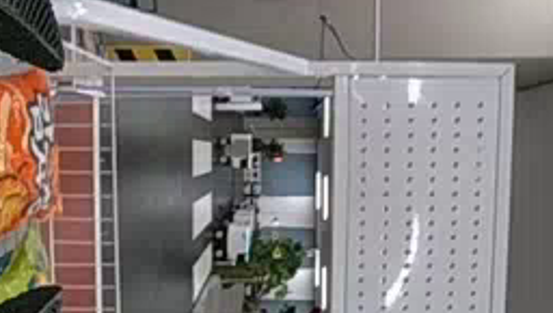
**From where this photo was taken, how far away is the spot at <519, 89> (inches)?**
about 116.0 in

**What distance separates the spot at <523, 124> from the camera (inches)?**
about 114.5 in

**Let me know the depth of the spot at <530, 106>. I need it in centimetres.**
about 284.4 cm

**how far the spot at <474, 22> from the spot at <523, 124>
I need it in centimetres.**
about 105.1 cm

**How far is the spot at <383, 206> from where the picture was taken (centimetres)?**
about 52.1 cm

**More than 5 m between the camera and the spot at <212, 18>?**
no

